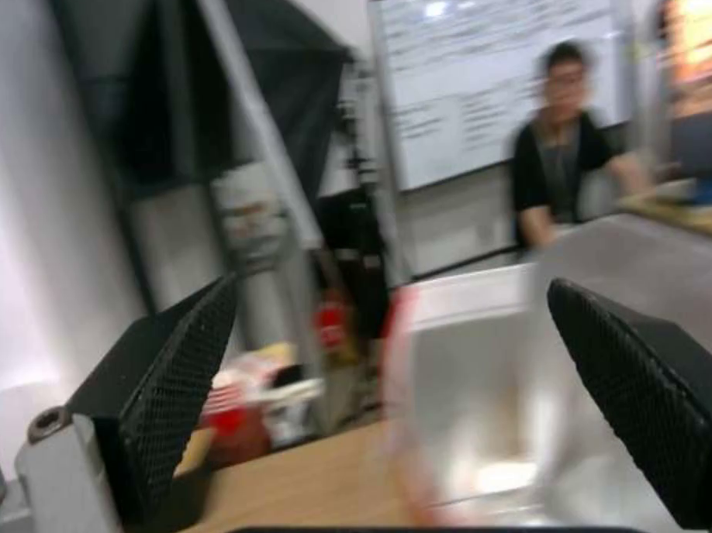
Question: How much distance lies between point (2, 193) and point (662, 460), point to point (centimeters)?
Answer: As the crow flies, point (2, 193) to point (662, 460) is 85.6 cm.

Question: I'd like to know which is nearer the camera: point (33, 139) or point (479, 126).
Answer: When point (33, 139) and point (479, 126) are compared by distance to the camera, the closer is point (33, 139).

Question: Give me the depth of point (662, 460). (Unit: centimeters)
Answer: The depth of point (662, 460) is 7.5 cm.

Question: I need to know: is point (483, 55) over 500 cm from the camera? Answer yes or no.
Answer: no

